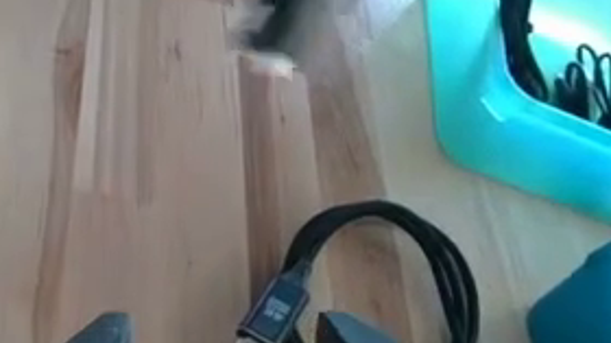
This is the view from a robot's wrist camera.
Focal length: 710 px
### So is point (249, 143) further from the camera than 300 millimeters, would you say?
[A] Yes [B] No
A

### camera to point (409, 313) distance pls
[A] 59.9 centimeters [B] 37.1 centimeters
B

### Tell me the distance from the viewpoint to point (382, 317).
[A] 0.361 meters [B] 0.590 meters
A

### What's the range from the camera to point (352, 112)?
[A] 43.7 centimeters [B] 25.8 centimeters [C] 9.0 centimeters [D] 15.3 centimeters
A

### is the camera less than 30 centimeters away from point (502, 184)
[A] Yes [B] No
B

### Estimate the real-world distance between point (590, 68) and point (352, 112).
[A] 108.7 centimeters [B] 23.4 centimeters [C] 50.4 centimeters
B

